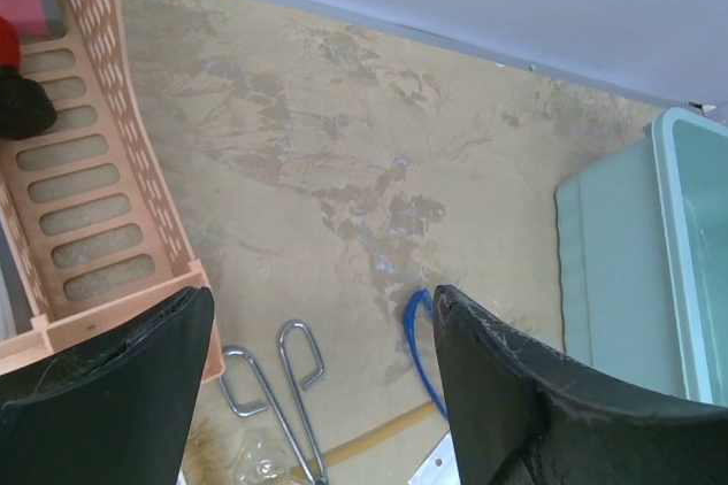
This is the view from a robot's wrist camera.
Compute the distance between the fingertips and the teal bin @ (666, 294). Answer in a sentence. The fingertips are 35.1 centimeters from the teal bin.
